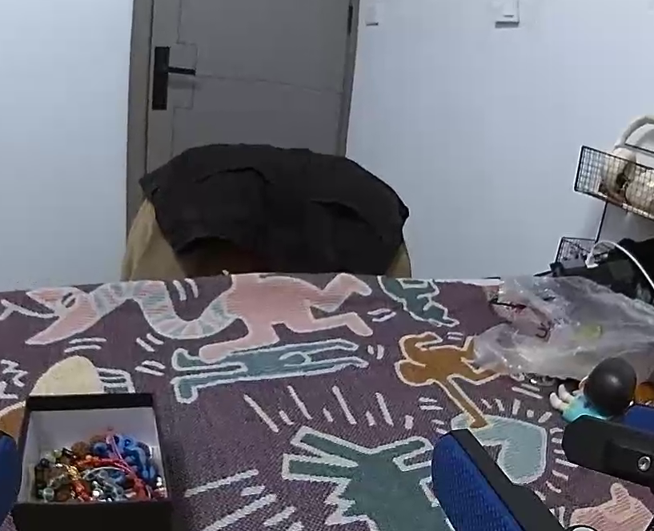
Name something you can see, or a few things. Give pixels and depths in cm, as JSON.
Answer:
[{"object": "black box", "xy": [96, 521], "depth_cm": 24.8}]

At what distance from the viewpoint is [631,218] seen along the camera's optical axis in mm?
922

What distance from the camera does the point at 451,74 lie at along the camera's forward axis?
1426 millimetres

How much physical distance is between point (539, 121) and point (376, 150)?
779 millimetres

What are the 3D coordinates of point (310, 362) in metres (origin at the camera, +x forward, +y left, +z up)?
(0.547, 0.017, -0.108)

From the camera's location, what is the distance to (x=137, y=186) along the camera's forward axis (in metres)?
1.706

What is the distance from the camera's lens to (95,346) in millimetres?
498

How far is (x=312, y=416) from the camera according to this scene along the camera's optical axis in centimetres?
45.8

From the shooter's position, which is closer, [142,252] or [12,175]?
[142,252]

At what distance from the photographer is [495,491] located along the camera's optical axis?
92 mm

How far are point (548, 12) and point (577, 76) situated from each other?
0.193 metres

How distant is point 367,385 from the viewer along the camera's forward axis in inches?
20.47

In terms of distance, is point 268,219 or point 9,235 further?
point 9,235

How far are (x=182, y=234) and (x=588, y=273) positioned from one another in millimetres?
628

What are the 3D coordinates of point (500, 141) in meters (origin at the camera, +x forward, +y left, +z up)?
(1.279, -0.490, 0.338)

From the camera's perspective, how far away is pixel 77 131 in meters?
1.539

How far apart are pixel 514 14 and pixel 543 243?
613 mm
